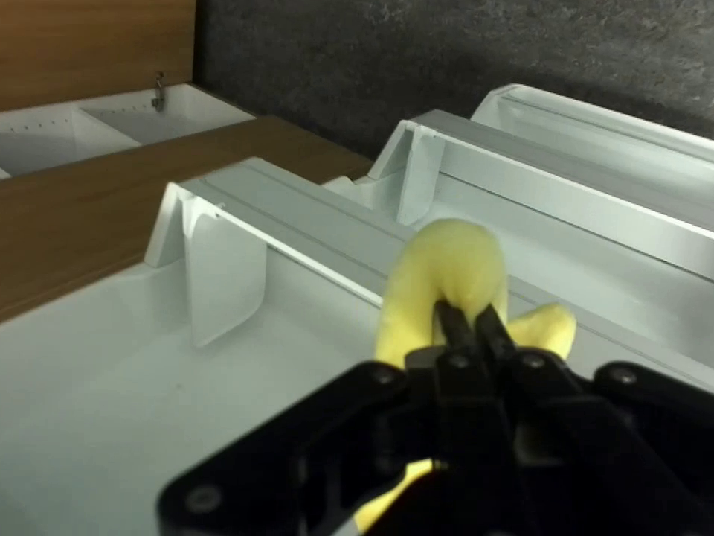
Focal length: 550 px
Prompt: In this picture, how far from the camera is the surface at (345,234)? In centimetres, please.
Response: 38.8

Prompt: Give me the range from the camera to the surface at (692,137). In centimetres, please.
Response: 87.6

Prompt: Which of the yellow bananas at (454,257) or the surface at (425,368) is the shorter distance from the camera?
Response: surface at (425,368)

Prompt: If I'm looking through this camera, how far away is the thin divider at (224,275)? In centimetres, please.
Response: 46.4

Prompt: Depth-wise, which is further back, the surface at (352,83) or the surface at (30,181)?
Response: surface at (352,83)

